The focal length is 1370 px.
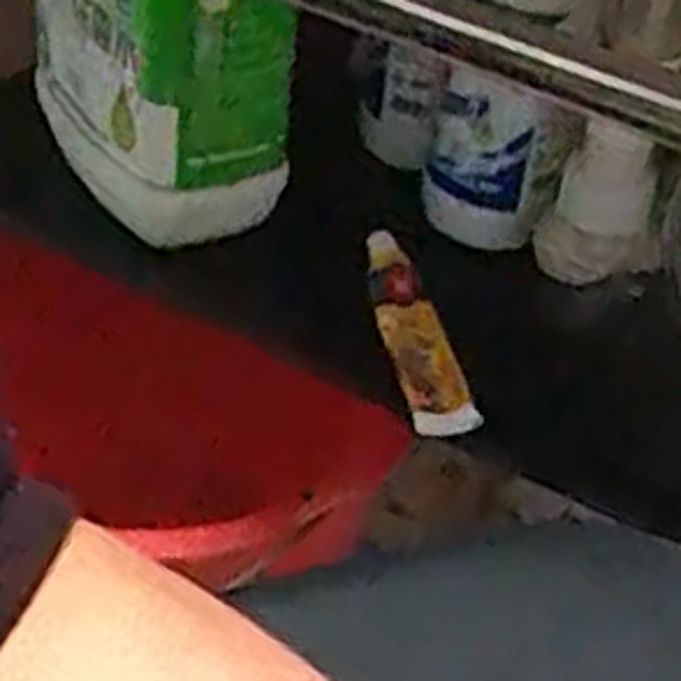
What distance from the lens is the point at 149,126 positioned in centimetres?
60.2

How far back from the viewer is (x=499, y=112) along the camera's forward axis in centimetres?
64.3

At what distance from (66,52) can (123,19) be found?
6.5 cm

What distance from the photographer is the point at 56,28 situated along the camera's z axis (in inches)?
25.32

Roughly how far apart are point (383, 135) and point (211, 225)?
0.453 feet

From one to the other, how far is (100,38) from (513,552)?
1.048ft

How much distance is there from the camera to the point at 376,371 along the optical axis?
0.61 meters

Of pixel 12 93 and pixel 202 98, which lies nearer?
pixel 202 98

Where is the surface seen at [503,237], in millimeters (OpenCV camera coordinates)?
(80, -50, 663)

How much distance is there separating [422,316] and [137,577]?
0.34m

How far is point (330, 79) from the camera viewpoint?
74.1cm

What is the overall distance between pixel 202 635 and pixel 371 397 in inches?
11.77

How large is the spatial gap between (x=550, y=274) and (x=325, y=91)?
0.18 meters

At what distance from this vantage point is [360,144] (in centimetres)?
75.3

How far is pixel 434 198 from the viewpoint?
675 mm

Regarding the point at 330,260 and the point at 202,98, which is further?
the point at 330,260

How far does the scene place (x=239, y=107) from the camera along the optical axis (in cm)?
60.9

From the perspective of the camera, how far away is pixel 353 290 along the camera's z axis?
0.65 metres

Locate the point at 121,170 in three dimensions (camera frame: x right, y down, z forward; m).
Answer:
(-0.100, -0.078, 0.632)

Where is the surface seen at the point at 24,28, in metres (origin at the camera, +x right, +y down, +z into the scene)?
(-0.155, -0.153, 0.680)
